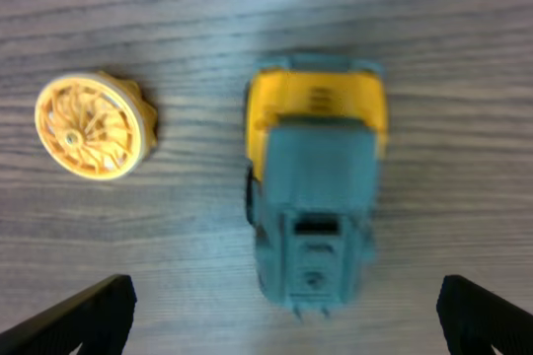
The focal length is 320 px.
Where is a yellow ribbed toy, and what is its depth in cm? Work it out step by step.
Location: (94, 114)
Edge pixels: (96, 73), (96, 179)
Size in pixels = 179 − 73 = 106 px
Physical size ≈ 5.2 cm
Depth = focal length × physical size ÷ size in pixels = 320 × 5.2 ÷ 106 = 15.7 cm
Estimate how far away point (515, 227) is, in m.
0.195
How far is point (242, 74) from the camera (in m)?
0.162
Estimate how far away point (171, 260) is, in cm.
21.1
